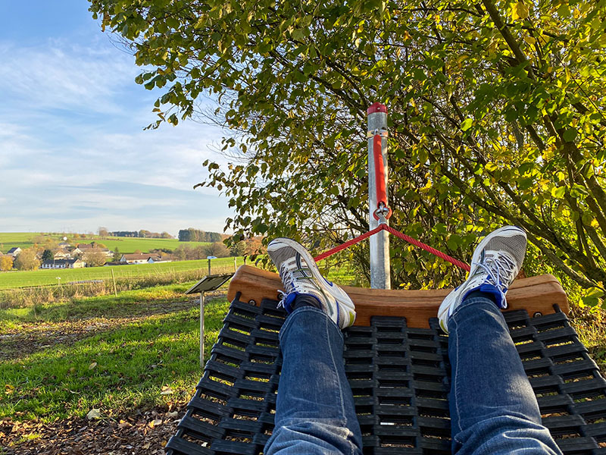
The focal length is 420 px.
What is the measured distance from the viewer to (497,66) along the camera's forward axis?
10.4 ft

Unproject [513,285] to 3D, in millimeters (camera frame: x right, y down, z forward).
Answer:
(978, 269, 1930)

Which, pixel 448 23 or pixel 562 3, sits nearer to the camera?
pixel 562 3

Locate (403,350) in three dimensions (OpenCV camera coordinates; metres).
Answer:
(0.43, 0.53, 1.78)

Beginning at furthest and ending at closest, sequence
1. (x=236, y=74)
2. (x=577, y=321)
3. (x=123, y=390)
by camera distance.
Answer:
(x=577, y=321)
(x=123, y=390)
(x=236, y=74)

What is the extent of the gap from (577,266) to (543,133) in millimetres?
1183

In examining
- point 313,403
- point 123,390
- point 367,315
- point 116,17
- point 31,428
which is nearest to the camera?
point 313,403

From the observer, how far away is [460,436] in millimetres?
1288

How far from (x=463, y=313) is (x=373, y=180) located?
92cm

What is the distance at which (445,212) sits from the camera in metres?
3.69

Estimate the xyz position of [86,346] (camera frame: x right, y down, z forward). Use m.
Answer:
(-3.45, 1.89, 6.64)

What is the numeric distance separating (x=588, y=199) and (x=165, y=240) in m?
52.1

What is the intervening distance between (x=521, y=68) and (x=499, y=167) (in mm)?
905

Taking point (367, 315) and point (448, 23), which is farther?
point (448, 23)

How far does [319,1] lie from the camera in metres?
1.95

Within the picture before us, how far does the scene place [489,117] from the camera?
3.31 metres

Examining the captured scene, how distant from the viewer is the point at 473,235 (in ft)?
8.94

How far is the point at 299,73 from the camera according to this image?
2.53 meters

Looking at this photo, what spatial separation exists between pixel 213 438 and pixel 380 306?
0.92 metres

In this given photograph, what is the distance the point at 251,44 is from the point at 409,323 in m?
2.27

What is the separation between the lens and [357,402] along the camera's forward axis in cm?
158

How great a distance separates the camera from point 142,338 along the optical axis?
22.5 ft

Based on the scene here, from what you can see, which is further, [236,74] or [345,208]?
[345,208]
